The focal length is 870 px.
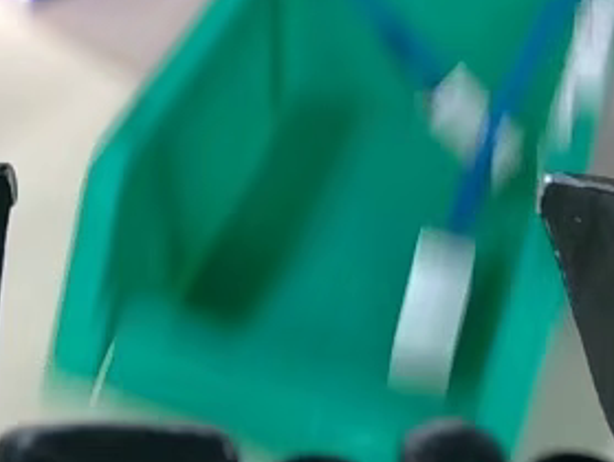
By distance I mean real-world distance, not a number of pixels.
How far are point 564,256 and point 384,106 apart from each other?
0.226m

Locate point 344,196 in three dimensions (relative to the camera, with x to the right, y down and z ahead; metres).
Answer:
(0.012, -0.012, 0.293)

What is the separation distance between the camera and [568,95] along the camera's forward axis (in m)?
0.251

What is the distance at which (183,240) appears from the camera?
26.1cm

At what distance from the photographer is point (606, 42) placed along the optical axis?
0.272 meters

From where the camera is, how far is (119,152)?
21.9 cm

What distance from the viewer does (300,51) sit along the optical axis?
31.9cm

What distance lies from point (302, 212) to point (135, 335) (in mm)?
85

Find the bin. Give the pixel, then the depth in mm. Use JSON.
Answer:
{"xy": [161, 181], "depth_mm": 240}

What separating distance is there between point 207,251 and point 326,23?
96mm

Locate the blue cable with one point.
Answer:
(527, 78)

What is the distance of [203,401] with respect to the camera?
0.707ft

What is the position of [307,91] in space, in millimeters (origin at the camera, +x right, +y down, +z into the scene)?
(0, -53, 327)

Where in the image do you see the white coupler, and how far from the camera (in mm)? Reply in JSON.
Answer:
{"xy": [425, 304], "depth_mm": 252}

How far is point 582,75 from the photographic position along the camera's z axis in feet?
0.838

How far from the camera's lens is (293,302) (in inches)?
10.42

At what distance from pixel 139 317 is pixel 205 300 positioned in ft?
0.125
